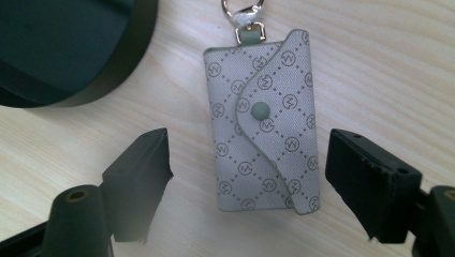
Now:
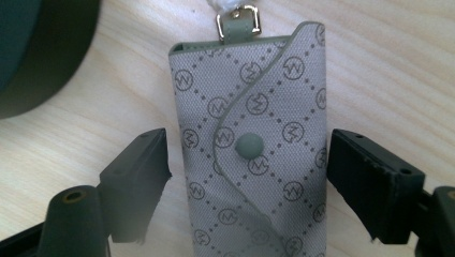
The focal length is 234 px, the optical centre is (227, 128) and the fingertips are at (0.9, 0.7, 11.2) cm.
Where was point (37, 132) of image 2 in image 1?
[101, 115]
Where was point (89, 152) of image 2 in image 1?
[139, 130]
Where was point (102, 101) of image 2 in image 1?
[151, 91]
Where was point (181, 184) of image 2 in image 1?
[206, 153]
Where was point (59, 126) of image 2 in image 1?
[118, 110]
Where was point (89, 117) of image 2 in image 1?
[141, 103]
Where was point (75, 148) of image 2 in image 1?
[129, 126]
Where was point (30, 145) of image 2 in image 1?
[95, 125]
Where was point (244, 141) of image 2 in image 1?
[256, 107]
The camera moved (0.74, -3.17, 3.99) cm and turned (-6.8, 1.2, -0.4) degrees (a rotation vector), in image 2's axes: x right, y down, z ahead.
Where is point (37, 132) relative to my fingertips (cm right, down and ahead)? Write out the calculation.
In image 1: (101, 115)
Lens distortion: small
Corrected for the turn = (101, 115) rotated by (6.8, -1.2, 0.4) degrees = (93, 86)
Parallax in x = 93 - 37 = 56 px
Pixels from centre = 93 - 227 = -134 px
Depth = (focal length · move right - pixels from centre · move ahead) / parallax = (234 · 0.74 - (-134) · 3.99) / 56 = (173.16 - (-534.66)) / 56 = 707.82 / 56 = 12.6 cm
Right of the camera ≈ -10.4 cm
Down from the camera ≈ 0.2 cm
Offset = (right, down, depth) - fingertips = (-10.4, 0.2, 12.6) - (0.9, 0.7, 11.2) = (-11.3, -0.5, 1.4) cm
Would closing now pinch that exact spot? no
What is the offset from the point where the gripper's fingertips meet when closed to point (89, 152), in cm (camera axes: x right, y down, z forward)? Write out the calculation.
In image 1: (139, 130)
Lens distortion: small
Corrected for the turn = (139, 130) rotated by (6.8, -1.2, 0.4) degrees = (133, 101)
Parallax in y = 101 - 152 = -51 px
Pixels from centre = 101 - 128 = -27 px
Depth = (focal length · move down - pixels from centre · move ahead) / parallax = (234 · (-3.17) - (-27) · 3.99) / (-51) = (-741.78 - (-107.73)) / (-51) = -634.05 / (-51) = 12.4 cm
Right of the camera = (x - centre x) · depth / focal length = (89 - 227) · 12.4 / 234 = -7.3 cm
Down from the camera = (y - centre y) · depth / focal length = (152 - 128) · 12.4 / 234 = 1.3 cm
Offset = (right, down, depth) - fingertips = (-7.3, 1.3, 12.4) - (0.9, 0.7, 11.2) = (-8.2, 0.6, 1.2) cm
Would closing now pinch that exact spot? no
